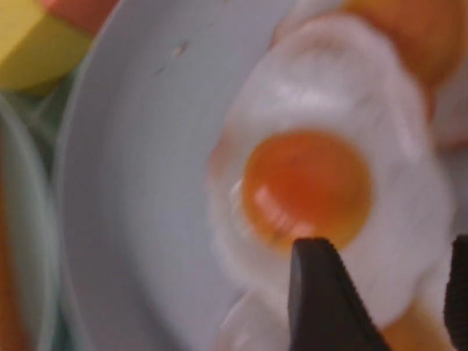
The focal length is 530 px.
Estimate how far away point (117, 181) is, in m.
0.205
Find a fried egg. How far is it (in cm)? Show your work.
Location: (333, 178)
Opposite edges: (209, 214), (432, 148)
Apparent span = sqrt((432 - 209)^2 + (214 - 148)^2) = 233 px
Real span: about 7.0 cm
Distance = focal length * real span / apparent span = 530 * 7.0 / 233 = 15.9 cm
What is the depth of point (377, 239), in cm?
14.7
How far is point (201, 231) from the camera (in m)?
0.192
